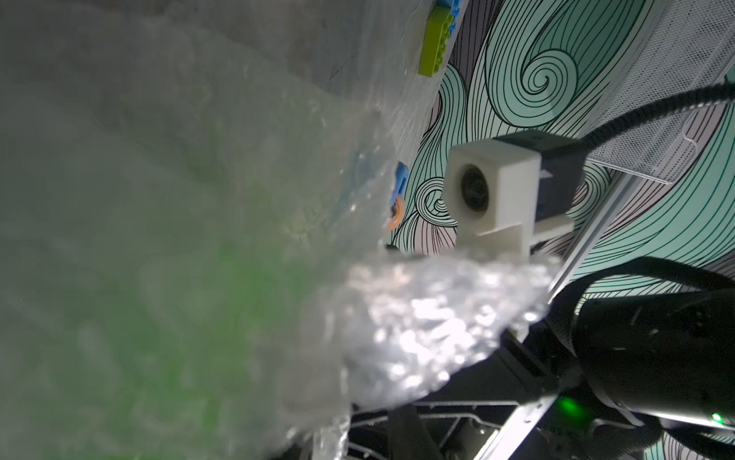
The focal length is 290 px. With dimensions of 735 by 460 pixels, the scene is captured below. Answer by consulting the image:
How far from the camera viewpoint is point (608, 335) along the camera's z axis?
16.5 centimetres

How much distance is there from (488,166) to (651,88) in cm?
64.9

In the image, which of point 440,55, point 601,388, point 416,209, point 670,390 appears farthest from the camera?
point 416,209

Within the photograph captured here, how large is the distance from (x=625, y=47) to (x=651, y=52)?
0.04m

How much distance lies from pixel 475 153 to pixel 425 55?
29.2 cm

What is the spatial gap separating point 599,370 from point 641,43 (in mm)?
615

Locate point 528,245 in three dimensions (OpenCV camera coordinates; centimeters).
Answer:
(6.6, 0.6, 12.3)

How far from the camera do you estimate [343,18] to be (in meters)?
0.16

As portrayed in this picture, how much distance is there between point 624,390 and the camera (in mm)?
162

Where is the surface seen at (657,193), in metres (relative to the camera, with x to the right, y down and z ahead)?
(0.577, -0.068, 0.619)

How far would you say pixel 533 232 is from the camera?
0.12m

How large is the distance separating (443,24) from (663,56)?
0.45 meters

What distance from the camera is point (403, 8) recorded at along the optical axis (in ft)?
0.80

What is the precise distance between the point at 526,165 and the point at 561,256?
0.72 meters

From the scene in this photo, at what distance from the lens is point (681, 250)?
65.5 cm

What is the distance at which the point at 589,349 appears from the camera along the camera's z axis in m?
0.17

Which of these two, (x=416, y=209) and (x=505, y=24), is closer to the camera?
(x=505, y=24)

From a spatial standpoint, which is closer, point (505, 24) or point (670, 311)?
point (670, 311)

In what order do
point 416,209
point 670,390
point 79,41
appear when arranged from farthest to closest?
point 416,209
point 670,390
point 79,41

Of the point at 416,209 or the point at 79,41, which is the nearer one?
the point at 79,41

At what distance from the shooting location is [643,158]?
589 mm

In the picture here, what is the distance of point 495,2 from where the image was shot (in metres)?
0.57

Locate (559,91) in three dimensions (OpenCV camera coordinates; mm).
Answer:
(378, -256, 605)
